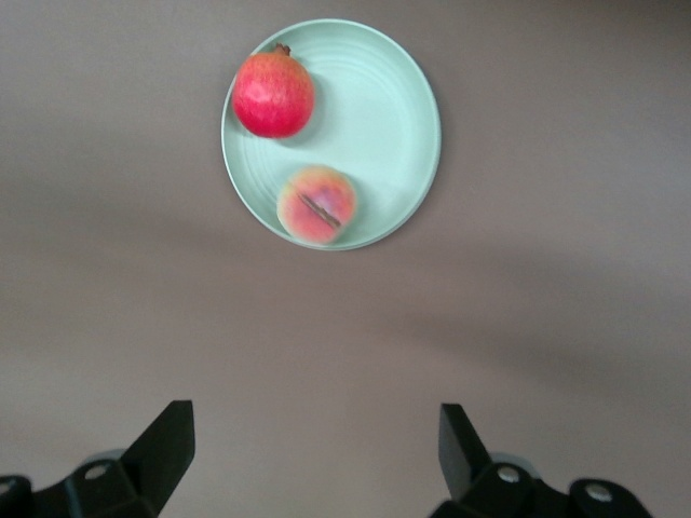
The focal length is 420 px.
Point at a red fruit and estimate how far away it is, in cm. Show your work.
Pixel: (274, 89)
Endpoints: (252, 55), (292, 134)
Size in pixels = √((292 − 252)² + (134 − 55)²) = 89 px
Real size ≈ 8.2 cm
Depth = focal length × real size / size in pixels = 420 × 8.2 / 89 = 38.7 cm
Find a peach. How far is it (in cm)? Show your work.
Pixel: (317, 200)
Endpoints: (299, 239), (334, 169)
Size in pixels = √((334 − 299)² + (239 − 169)²) = 78 px
Real size ≈ 8.1 cm
Depth = focal length × real size / size in pixels = 420 × 8.1 / 78 = 43.6 cm
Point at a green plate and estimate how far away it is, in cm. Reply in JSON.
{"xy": [373, 128], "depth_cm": 44.1}
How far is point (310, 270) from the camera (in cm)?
49.5
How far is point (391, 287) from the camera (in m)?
0.48
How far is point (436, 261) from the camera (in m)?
0.47
